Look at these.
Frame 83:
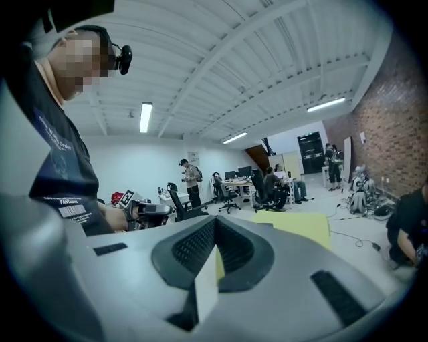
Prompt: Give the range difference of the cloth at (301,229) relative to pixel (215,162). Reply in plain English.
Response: Just about -4.12 m.

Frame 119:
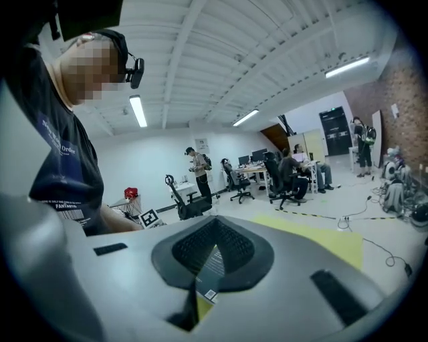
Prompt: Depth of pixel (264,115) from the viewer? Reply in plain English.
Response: The camera is 3.58 m from pixel (264,115).

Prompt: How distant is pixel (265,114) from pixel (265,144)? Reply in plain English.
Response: My estimate is 2.17 m.

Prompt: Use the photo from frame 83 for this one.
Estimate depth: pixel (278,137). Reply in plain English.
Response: Approximately 6.79 m.

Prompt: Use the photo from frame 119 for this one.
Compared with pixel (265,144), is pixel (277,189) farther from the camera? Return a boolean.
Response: False

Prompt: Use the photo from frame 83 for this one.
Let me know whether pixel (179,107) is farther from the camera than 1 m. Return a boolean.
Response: True

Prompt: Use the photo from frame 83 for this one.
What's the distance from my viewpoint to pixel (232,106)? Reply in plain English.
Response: Maybe 2.48 m.

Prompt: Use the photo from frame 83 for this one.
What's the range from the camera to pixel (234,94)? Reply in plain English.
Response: The depth is 2.01 m.

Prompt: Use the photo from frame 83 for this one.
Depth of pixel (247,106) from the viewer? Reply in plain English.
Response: Somewhere near 2.26 m.

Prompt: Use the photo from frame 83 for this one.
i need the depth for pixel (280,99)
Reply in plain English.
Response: That's 2.15 m.

